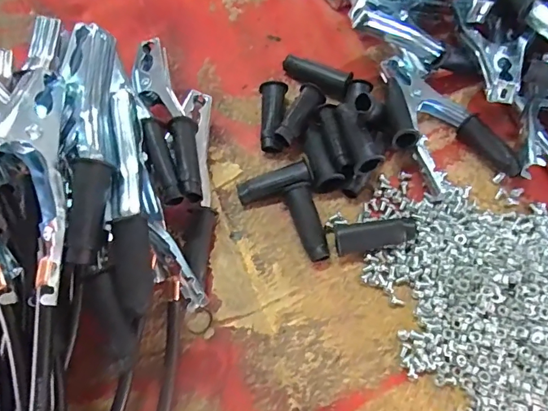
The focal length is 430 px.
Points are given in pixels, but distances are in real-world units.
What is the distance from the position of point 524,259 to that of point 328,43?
10.34 inches

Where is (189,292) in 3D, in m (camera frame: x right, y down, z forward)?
(-0.061, 0.063, 0.316)

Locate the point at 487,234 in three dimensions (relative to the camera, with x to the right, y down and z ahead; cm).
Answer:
(16.4, 2.2, 33.4)

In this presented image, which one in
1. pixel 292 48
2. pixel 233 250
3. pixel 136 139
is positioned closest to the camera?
pixel 136 139

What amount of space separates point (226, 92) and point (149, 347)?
0.228 m

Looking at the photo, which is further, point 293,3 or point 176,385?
point 293,3

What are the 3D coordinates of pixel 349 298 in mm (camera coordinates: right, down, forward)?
(57, 70, 328)

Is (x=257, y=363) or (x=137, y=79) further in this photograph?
(x=137, y=79)

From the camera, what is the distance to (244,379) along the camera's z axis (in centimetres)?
30.4

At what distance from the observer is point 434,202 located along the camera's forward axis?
35.4 cm

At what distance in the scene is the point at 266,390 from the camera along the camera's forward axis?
0.987 ft

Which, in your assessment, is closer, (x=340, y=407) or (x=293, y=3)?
(x=340, y=407)

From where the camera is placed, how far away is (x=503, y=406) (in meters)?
0.294

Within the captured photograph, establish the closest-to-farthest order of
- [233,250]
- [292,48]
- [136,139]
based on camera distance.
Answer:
1. [136,139]
2. [233,250]
3. [292,48]

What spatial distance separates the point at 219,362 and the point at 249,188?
0.132 metres

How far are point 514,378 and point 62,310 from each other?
29.8 cm

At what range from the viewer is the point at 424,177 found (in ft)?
1.191

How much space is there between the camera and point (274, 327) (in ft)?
1.044

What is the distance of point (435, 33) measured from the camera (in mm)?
434

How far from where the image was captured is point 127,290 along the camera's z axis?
251 millimetres

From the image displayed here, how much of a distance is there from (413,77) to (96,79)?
263 mm

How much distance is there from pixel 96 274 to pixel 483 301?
10.29 inches

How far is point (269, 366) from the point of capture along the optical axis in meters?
0.308
